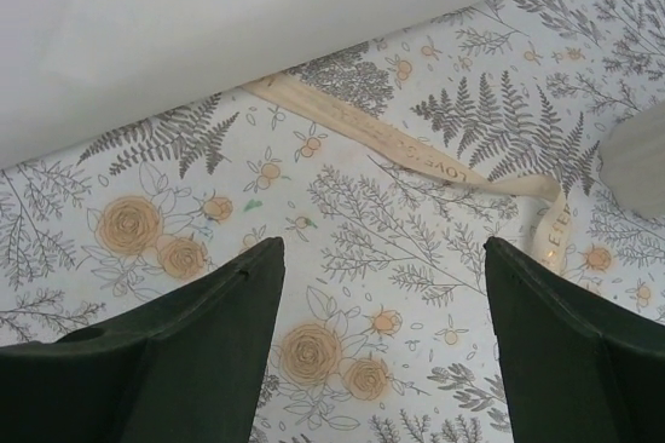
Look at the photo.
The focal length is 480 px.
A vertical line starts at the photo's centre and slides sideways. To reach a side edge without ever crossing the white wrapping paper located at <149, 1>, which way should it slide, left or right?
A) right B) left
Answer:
A
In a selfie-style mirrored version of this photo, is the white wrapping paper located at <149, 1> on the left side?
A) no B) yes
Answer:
A
